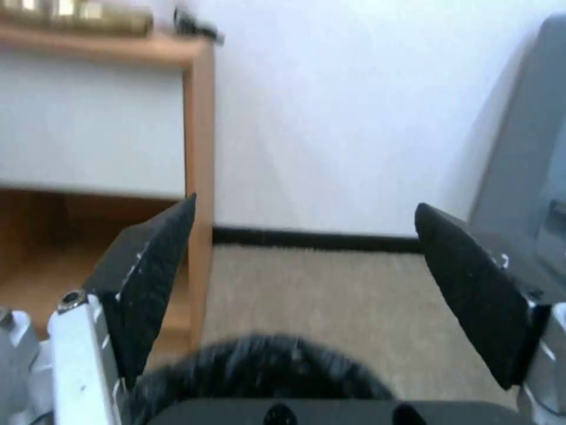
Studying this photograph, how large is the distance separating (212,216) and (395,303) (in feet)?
1.768

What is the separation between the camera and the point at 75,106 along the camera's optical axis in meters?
0.397

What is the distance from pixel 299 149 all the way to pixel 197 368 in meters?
0.584

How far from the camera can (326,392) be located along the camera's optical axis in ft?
0.939

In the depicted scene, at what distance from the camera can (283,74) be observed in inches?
28.96

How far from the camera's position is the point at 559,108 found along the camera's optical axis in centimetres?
68.0

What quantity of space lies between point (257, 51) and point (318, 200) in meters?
0.356

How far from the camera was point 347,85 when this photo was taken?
2.503 ft

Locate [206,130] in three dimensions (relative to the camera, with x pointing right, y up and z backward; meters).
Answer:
(-0.156, 0.126, -0.596)

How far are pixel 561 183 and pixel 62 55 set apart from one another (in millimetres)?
1030

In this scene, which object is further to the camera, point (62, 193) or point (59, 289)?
point (62, 193)

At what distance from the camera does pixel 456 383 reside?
633 mm

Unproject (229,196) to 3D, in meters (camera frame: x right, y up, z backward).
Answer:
(-0.150, 0.033, -0.830)

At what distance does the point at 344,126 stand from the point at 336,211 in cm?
19.7

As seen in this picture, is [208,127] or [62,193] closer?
[208,127]

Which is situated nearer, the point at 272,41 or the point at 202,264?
the point at 202,264

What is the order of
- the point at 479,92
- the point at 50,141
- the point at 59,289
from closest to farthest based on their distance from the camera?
the point at 50,141, the point at 59,289, the point at 479,92

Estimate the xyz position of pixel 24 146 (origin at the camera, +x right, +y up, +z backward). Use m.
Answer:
(-0.369, 0.069, -0.409)

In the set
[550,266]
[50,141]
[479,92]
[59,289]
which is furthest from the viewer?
[479,92]

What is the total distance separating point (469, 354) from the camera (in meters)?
0.698

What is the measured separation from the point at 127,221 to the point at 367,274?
27.06 inches

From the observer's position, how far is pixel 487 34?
75.7 centimetres

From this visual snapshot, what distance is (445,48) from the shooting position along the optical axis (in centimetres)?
75.8
